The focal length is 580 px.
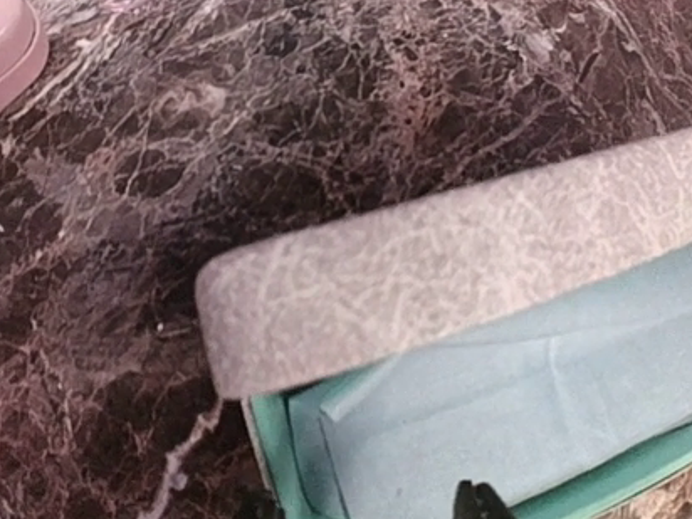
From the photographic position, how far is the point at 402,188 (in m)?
0.159

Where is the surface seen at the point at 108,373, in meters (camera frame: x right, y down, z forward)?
(-0.060, 0.030, 0.137)

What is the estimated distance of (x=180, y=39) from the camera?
6.37 inches

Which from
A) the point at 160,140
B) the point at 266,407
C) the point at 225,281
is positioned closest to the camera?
the point at 225,281

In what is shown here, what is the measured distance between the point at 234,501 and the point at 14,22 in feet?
0.448

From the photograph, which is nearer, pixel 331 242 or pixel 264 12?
pixel 331 242

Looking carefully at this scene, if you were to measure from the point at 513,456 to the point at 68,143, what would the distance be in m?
0.149

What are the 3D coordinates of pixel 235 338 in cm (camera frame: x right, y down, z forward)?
(-1.2, 0.9, 6.3)

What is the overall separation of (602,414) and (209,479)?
0.106 m

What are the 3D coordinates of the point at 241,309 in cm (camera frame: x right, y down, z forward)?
(-1.2, 0.6, 6.3)

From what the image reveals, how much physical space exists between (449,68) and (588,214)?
0.374 feet

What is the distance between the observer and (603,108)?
0.577 ft

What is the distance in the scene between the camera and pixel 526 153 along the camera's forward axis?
167 mm

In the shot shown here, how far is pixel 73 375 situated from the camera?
136 millimetres

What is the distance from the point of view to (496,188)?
2.73 inches

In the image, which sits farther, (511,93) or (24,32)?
(511,93)

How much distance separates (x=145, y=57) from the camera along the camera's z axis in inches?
6.26

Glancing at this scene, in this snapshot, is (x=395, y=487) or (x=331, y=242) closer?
(x=331, y=242)

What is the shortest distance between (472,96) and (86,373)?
0.136 meters

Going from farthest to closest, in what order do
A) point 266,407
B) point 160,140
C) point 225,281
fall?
point 160,140
point 266,407
point 225,281

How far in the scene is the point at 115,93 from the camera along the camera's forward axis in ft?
0.509

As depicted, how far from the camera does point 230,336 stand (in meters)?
0.063

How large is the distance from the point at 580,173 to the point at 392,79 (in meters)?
0.106
